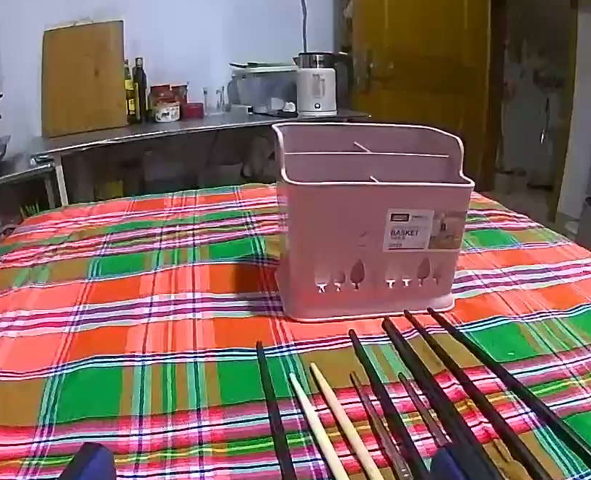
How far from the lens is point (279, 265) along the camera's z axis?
0.401m

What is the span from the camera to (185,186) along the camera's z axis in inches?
69.31

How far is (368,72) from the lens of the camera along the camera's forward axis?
1723 mm

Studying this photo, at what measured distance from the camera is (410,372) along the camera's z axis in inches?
11.32

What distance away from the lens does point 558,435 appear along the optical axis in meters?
0.223

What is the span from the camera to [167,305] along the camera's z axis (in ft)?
1.161

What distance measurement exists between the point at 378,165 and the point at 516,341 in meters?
0.179

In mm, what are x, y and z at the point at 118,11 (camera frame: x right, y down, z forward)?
(-675, -950, 1510)

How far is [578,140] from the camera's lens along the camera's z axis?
2.659m

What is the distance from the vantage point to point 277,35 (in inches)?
73.10

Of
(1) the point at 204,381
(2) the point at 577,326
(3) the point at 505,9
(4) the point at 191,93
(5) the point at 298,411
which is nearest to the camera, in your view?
(5) the point at 298,411

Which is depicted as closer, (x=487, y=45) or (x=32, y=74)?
(x=32, y=74)

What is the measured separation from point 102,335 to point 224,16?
175.8cm

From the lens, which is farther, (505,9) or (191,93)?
(505,9)

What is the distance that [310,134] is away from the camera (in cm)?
38.5

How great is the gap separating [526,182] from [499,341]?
3.948 meters

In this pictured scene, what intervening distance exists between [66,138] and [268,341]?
4.560ft

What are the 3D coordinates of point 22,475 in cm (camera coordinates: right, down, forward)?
(-15.3, 12.4, 18.7)

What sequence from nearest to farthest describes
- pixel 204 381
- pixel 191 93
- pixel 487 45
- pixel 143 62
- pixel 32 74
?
pixel 204 381
pixel 32 74
pixel 143 62
pixel 191 93
pixel 487 45

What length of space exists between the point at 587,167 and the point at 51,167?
3.124m

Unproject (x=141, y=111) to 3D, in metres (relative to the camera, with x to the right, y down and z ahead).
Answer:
(-0.593, -0.528, 1.636)

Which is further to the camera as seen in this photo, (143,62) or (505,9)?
(505,9)

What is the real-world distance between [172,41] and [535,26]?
3085 millimetres
